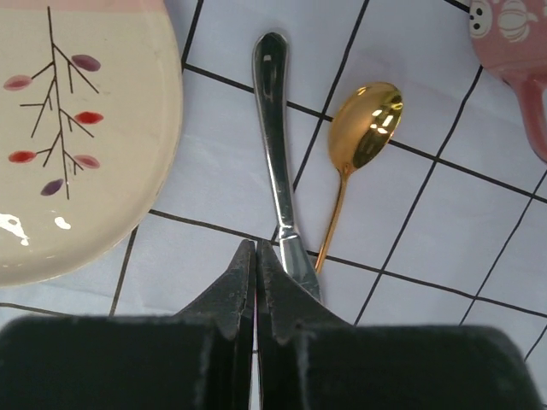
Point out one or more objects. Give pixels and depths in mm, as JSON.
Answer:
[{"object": "plate", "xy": [23, 128], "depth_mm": 180}, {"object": "knife", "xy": [275, 145], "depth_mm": 211}]

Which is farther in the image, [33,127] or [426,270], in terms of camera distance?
[426,270]

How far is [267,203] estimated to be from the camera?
0.225m

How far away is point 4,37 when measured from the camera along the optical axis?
166 millimetres

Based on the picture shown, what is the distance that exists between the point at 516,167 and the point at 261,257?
0.709 feet

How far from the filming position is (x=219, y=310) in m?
0.078

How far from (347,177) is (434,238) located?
0.082 metres

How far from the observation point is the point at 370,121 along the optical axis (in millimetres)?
203

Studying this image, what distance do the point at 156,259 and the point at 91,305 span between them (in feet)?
0.168

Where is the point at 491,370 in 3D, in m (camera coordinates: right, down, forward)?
(0.018, 0.014, 0.031)

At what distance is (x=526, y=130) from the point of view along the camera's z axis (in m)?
0.181

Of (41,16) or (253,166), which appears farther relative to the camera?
(253,166)

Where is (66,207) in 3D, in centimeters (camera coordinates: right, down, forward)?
(-11.4, 0.2, 19.7)

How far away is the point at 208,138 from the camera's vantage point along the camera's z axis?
206 millimetres

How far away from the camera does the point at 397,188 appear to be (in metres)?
0.239

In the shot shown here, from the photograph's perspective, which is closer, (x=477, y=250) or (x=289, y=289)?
(x=289, y=289)

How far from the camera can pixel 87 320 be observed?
0.032 metres

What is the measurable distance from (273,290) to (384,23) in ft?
0.578
